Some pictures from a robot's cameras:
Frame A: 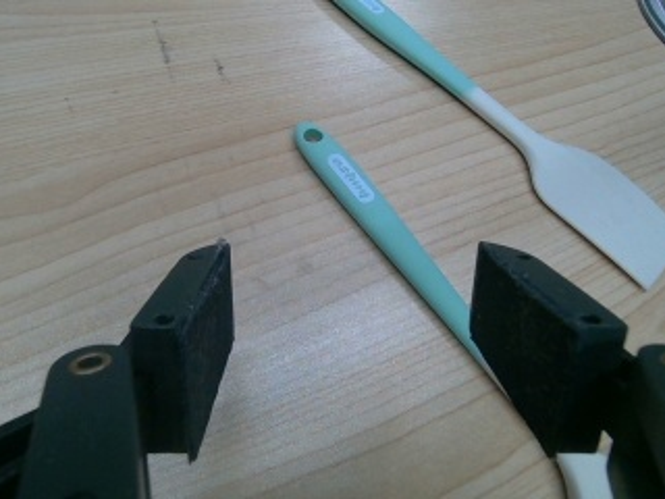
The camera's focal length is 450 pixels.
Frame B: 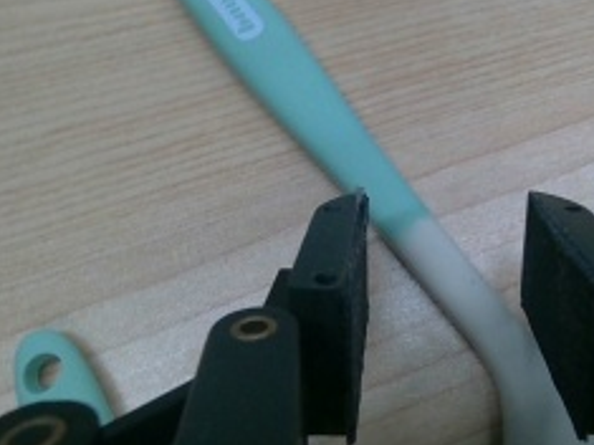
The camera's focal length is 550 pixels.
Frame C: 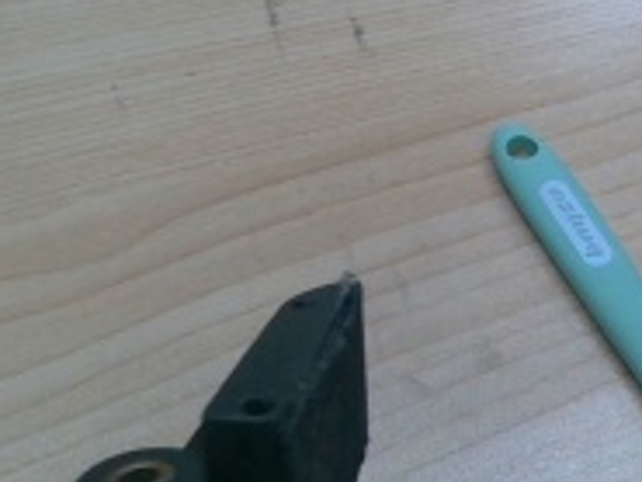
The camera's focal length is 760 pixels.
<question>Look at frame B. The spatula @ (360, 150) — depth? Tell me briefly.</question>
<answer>4.8 inches, roughly.</answer>
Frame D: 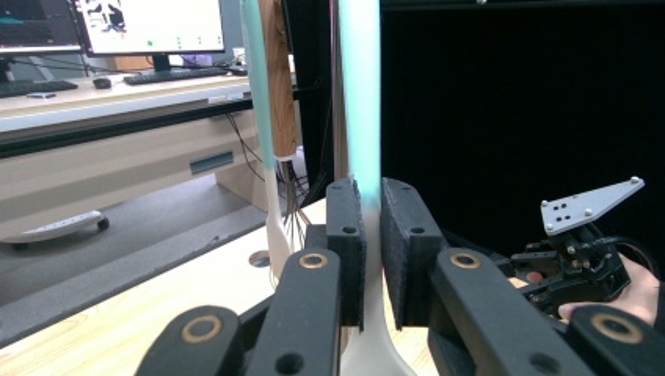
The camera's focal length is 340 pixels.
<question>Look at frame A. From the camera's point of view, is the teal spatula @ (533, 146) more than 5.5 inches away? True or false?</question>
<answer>true</answer>
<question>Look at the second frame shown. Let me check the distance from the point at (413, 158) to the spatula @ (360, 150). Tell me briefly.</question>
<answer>I get 0.5 inches.</answer>
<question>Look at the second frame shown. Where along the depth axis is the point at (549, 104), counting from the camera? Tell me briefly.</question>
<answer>4.8 inches, roughly.</answer>
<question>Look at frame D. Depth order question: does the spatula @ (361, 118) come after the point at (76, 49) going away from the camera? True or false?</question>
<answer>false</answer>
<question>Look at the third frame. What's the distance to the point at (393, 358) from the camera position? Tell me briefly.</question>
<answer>6.2 inches or so.</answer>
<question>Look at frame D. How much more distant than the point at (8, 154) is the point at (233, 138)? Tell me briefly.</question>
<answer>It's 30.2 inches deeper.</answer>
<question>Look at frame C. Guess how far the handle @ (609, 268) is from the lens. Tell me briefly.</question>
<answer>Maybe 6.0 inches.</answer>
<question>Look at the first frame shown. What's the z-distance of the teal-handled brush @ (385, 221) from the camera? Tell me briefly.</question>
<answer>6.5 inches from the camera.</answer>
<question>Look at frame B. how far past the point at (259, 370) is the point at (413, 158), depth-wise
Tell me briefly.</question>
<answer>It's 2.4 inches deeper.</answer>
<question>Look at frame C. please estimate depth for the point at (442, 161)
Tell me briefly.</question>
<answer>Close to 7.2 inches.</answer>
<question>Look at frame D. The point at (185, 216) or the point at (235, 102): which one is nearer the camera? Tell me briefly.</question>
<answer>The point at (235, 102) sits closer.</answer>
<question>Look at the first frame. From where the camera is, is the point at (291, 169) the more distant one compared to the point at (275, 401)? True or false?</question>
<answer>true</answer>
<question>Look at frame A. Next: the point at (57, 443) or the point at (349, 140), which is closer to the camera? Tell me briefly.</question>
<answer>The point at (57, 443), I think.</answer>
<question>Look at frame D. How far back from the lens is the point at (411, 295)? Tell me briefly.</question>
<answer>Its depth is about 3.1 inches.</answer>
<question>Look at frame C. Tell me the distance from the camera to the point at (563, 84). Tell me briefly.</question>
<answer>About 7.6 inches from the camera.</answer>
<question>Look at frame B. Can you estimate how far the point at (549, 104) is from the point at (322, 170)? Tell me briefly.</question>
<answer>They're about 2.2 inches apart.</answer>
